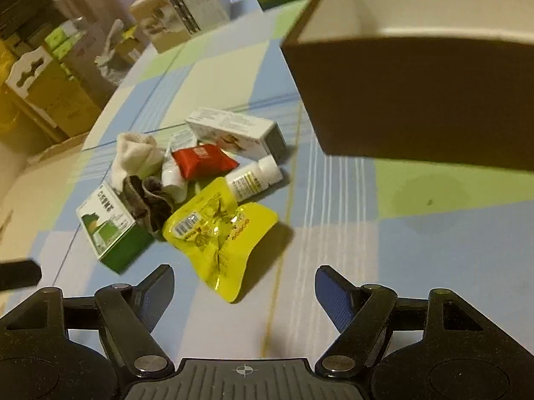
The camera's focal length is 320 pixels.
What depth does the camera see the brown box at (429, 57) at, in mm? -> 160
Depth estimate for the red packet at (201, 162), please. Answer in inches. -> 12.3
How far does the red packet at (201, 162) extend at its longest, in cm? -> 5.4
